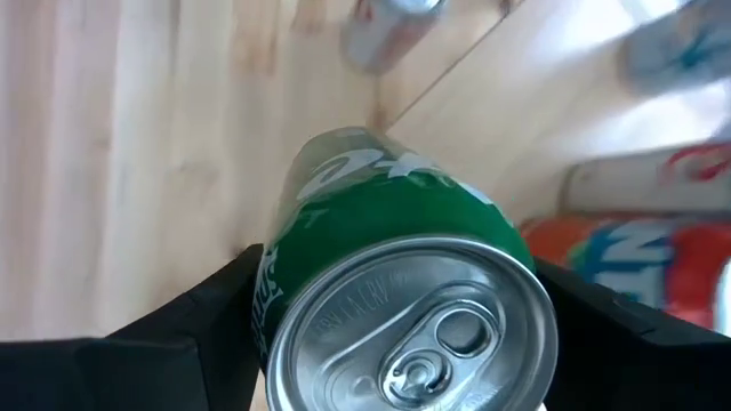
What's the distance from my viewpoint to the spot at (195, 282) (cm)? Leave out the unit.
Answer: 33.2
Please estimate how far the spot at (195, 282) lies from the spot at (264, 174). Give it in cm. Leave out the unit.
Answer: 11.5
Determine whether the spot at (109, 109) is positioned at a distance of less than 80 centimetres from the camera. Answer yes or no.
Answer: yes
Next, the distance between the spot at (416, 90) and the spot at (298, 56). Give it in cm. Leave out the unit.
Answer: 12.6
